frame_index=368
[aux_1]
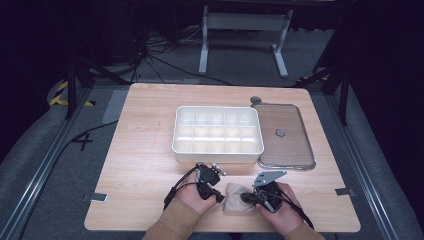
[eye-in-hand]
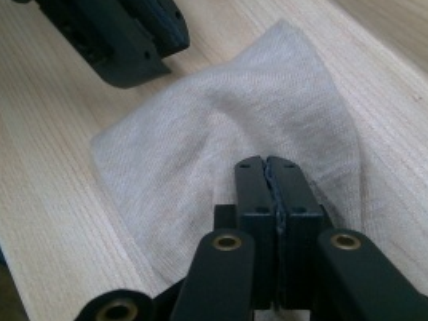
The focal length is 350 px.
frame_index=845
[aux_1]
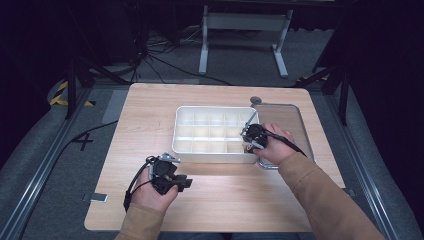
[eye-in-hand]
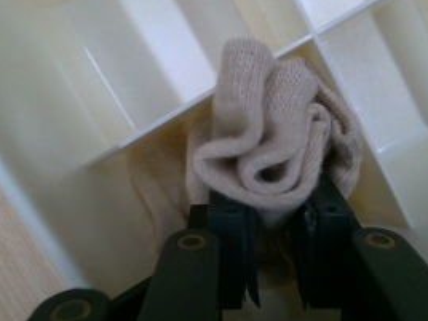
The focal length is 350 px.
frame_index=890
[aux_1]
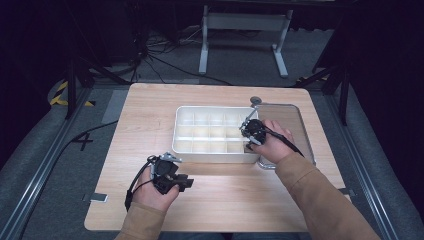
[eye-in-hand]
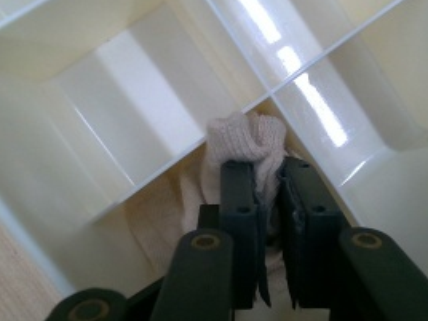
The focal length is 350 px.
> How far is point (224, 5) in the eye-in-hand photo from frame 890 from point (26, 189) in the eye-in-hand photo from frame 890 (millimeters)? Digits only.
108
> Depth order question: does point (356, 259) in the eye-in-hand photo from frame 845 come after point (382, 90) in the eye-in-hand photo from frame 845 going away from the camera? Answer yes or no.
No.
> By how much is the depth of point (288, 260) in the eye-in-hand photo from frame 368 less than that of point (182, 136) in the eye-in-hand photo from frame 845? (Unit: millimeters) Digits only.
66
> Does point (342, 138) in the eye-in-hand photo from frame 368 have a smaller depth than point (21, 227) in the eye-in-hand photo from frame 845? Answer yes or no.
Yes.
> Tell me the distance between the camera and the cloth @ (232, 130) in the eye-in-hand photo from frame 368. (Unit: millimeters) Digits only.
120
